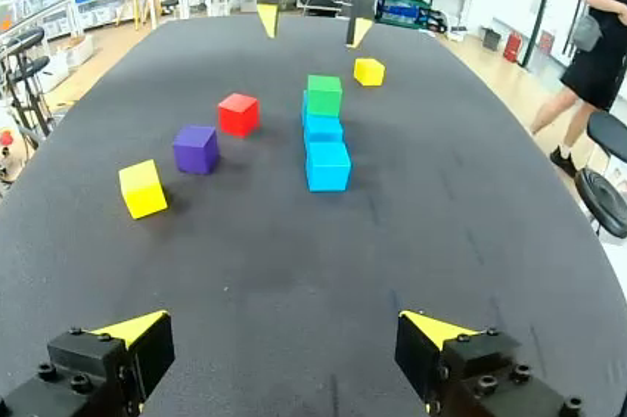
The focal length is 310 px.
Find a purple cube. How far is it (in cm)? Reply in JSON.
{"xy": [195, 143], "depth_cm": 24.4}
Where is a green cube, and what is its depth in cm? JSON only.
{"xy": [323, 100], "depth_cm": 27.0}
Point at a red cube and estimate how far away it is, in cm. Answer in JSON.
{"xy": [238, 111], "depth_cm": 28.2}
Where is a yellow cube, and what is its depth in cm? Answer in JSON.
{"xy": [140, 184], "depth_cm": 21.0}
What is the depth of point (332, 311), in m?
0.188
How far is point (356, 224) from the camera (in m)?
0.236
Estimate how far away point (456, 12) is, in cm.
354.9
